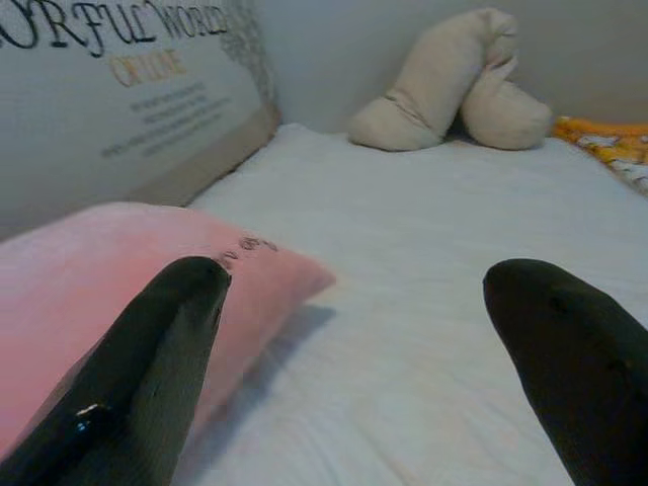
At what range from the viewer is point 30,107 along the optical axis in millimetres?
448

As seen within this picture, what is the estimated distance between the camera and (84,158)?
1.634 ft

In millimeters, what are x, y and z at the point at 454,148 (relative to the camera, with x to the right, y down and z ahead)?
(300, -219, 967)

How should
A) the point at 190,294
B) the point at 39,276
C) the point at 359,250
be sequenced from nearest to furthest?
the point at 190,294 < the point at 39,276 < the point at 359,250

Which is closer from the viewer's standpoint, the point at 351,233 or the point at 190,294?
the point at 190,294

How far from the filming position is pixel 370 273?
0.519 metres

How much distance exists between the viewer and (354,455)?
0.300m

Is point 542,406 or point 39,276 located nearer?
point 542,406

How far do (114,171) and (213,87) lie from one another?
34.2cm

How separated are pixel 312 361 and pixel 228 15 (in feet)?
2.747

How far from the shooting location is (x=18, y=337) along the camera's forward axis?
24.1 centimetres

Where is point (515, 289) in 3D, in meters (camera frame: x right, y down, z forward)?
(0.042, 0.010, 0.090)

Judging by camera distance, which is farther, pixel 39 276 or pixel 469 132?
pixel 469 132

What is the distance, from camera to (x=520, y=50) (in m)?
1.019

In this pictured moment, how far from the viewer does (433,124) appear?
0.973m

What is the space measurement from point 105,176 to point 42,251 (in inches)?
9.84

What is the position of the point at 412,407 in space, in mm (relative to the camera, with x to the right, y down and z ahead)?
(71, 135, 338)

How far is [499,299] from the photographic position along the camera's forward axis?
98 mm

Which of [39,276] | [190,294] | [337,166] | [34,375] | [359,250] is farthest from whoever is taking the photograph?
[337,166]

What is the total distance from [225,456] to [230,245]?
0.157 m

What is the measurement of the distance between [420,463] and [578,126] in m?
1.040

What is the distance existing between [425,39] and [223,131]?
0.521 m

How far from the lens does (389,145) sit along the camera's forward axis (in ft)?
3.146
